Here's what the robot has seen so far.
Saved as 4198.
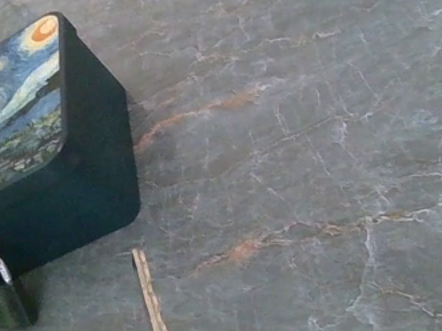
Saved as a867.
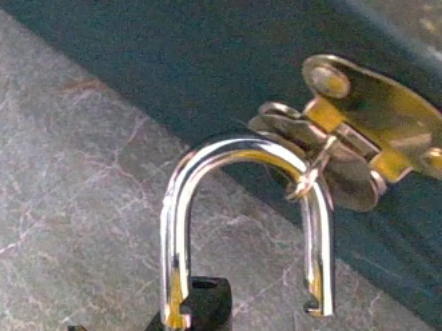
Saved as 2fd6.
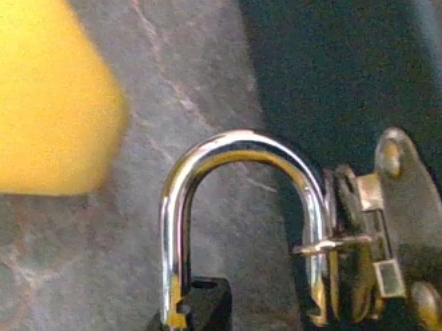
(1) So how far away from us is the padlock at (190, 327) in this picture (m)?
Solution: About 0.081 m.
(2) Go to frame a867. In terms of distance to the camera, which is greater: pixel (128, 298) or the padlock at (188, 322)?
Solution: Pixel (128, 298).
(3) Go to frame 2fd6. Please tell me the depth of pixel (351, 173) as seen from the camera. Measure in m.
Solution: About 0.077 m.
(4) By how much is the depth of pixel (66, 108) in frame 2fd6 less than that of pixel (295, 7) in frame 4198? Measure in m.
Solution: 0.277 m.
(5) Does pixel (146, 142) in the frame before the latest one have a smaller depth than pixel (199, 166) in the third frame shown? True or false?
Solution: False.
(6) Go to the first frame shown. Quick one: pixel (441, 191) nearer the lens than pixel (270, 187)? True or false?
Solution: True.
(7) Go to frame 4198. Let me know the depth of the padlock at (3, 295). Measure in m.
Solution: About 0.287 m.
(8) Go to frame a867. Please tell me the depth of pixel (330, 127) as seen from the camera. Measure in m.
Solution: About 0.071 m.
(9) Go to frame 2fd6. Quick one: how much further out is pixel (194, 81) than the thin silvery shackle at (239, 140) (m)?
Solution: About 0.046 m.
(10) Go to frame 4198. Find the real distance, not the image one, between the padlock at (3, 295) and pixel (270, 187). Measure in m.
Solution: About 0.162 m.
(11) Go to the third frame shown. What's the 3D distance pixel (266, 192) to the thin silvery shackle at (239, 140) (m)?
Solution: About 0.044 m.
